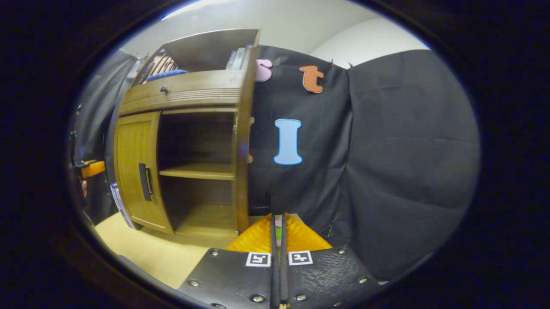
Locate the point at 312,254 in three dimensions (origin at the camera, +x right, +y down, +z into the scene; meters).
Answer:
(0.022, 0.067, 0.063)

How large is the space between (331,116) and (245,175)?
30.18 inches

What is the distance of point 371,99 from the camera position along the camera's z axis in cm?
71.6

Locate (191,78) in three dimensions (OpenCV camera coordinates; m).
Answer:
(-0.273, -0.293, 0.314)

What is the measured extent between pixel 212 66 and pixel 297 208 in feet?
4.035

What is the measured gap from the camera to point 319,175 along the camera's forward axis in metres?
0.876

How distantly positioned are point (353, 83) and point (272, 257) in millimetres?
1313

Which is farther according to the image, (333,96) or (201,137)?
(333,96)

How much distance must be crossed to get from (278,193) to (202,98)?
712mm

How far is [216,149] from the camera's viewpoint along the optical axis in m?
0.699

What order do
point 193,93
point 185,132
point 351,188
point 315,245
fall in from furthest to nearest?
point 351,188 → point 185,132 → point 193,93 → point 315,245

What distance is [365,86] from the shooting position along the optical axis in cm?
76.4

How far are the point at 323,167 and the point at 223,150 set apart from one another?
2.094 ft

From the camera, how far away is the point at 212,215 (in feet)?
1.904

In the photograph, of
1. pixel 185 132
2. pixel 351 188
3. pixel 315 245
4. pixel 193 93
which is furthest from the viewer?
pixel 351 188

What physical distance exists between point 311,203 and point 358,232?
0.441 m

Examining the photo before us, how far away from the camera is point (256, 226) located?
0.368 ft

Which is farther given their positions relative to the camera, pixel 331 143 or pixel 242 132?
pixel 331 143

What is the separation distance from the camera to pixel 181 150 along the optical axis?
626 millimetres

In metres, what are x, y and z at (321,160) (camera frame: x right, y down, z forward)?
(0.293, 0.018, 0.855)

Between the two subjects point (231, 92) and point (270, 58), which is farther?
point (270, 58)

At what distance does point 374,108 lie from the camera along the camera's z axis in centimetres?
69.7

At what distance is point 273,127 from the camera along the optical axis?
0.810 m
